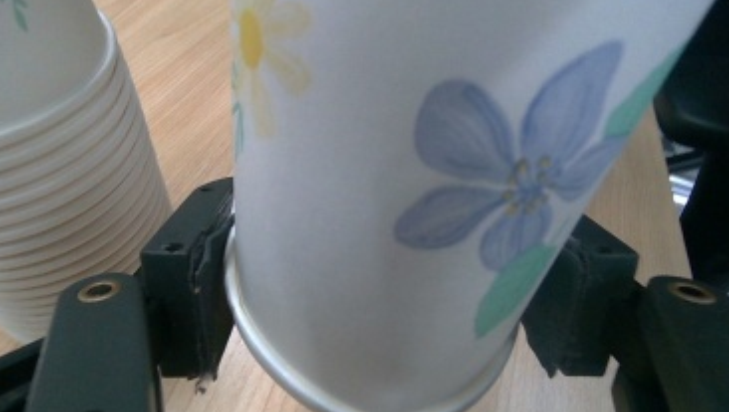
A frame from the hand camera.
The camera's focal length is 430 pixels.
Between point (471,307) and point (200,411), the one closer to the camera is point (471,307).
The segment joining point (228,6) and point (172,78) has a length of 104 mm.
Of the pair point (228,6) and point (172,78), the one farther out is point (228,6).
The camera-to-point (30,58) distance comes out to 83 mm.
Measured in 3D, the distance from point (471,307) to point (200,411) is 124 mm.
